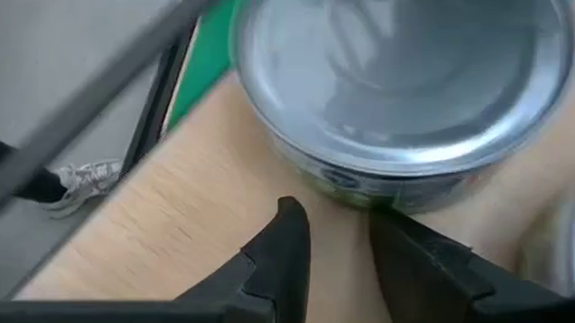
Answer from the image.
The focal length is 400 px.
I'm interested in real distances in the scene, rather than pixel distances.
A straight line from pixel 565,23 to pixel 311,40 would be 0.056 metres long.
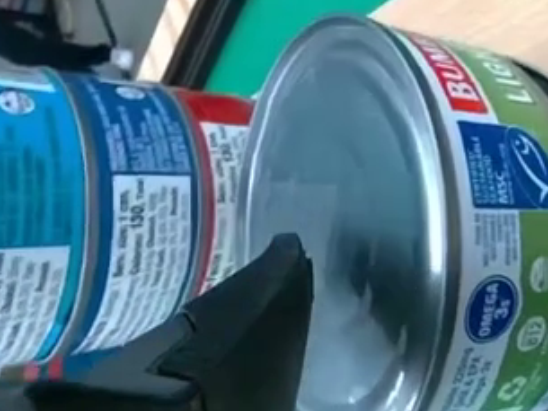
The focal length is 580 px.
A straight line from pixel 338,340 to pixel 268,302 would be 0.030 metres long.
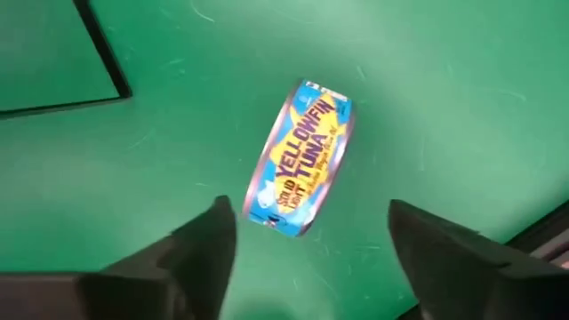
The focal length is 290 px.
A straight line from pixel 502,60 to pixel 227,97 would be 0.178 metres long.
